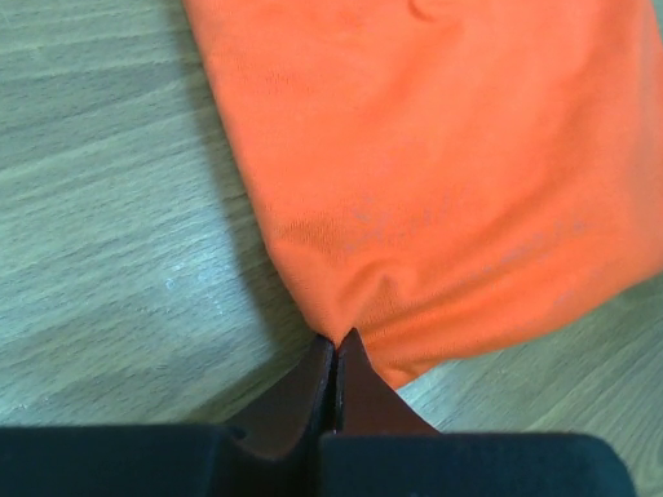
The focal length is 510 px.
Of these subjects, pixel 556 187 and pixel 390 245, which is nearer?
pixel 390 245

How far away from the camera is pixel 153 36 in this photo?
0.503 feet

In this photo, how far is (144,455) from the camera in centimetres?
3.2

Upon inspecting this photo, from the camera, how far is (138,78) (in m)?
0.15

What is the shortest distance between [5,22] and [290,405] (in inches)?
4.98

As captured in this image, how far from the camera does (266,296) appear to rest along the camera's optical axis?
0.15 meters

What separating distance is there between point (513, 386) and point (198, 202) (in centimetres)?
12.6

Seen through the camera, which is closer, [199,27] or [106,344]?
[106,344]

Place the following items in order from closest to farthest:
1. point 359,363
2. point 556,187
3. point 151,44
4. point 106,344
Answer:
point 359,363
point 106,344
point 151,44
point 556,187

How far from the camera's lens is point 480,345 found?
0.16 metres

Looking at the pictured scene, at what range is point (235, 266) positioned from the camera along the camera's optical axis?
149 millimetres

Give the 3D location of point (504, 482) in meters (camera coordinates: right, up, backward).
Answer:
(0.011, -0.014, -0.030)

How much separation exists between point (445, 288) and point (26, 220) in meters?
0.12

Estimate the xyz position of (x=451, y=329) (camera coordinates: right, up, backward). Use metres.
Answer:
(0.039, -0.026, -0.160)

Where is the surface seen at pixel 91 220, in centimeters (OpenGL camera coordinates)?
(-6.3, 0.7, -13.6)

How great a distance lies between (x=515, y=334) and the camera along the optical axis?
0.17 metres

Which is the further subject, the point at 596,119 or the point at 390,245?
the point at 596,119

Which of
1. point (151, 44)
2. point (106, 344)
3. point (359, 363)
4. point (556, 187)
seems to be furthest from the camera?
point (556, 187)

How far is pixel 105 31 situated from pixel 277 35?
49 mm

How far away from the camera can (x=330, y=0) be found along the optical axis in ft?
0.57

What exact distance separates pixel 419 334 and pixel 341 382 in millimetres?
63

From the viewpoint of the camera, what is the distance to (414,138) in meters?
0.17

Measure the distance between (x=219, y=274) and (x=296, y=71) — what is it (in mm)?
68
